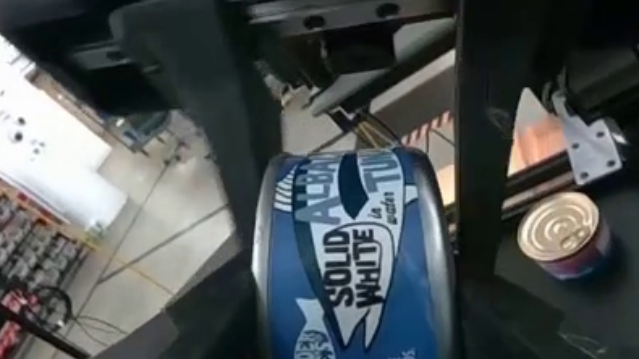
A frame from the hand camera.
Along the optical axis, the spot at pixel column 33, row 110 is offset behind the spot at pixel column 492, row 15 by 493.4 cm.
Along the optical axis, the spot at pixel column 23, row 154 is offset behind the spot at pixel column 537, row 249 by 440.8 cm.
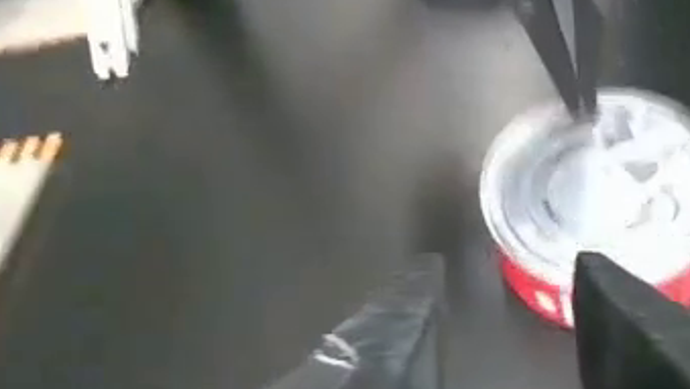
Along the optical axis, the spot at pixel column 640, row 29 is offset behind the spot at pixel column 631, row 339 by 22.8 cm.
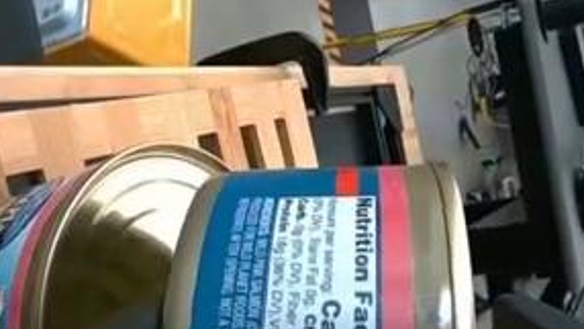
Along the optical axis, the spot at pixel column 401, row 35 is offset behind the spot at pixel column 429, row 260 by 111.5 cm.
